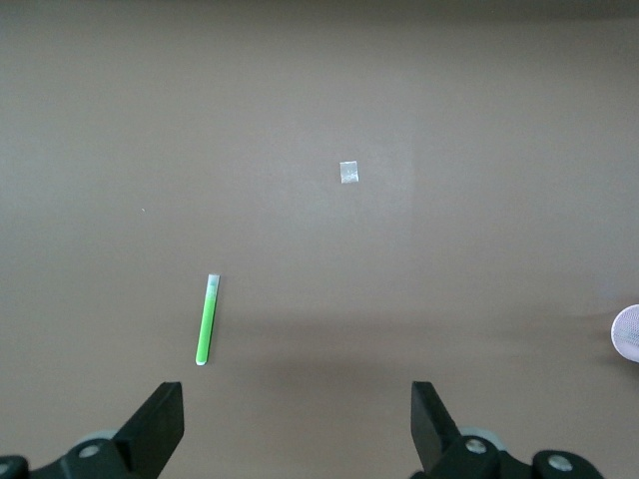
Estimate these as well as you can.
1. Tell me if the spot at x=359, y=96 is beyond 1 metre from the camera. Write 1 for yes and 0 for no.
0
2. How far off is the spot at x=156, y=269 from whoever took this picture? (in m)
Maybe 0.561 metres.
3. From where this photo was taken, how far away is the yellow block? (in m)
I'd need a view that shows the yellow block, and this one doesn't.
